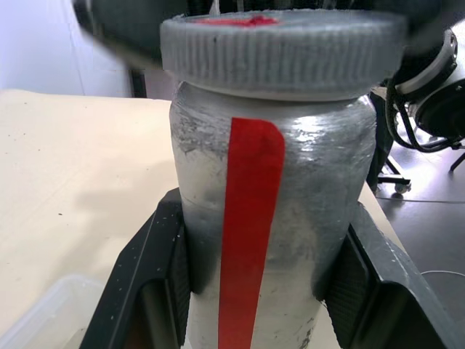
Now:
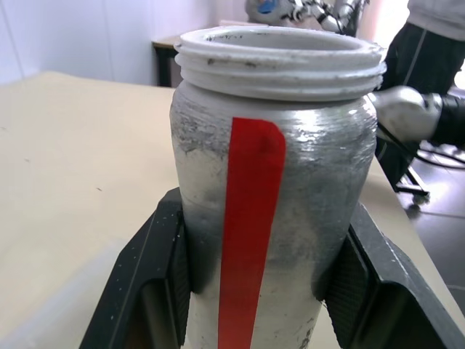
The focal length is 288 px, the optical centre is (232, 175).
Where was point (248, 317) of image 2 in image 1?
on the gripper
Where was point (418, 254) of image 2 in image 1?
hidden
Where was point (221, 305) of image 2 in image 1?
on the gripper
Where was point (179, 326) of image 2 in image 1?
on the gripper
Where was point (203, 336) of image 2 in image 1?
on the gripper
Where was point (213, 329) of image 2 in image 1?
on the gripper
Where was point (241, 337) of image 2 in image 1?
on the gripper
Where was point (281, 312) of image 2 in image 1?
on the gripper
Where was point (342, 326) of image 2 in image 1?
on the gripper
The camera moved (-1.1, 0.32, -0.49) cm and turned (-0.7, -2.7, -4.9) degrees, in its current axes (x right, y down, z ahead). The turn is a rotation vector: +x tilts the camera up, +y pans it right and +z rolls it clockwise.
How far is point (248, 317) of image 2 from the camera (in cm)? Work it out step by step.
Same point in image 1: it moves with the camera, so can't triangulate
Depth by eye ≈ 7.2 cm
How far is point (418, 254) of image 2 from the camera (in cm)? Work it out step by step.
Same point in image 1: hidden, so can't triangulate
Depth by eye ≈ 26.5 cm
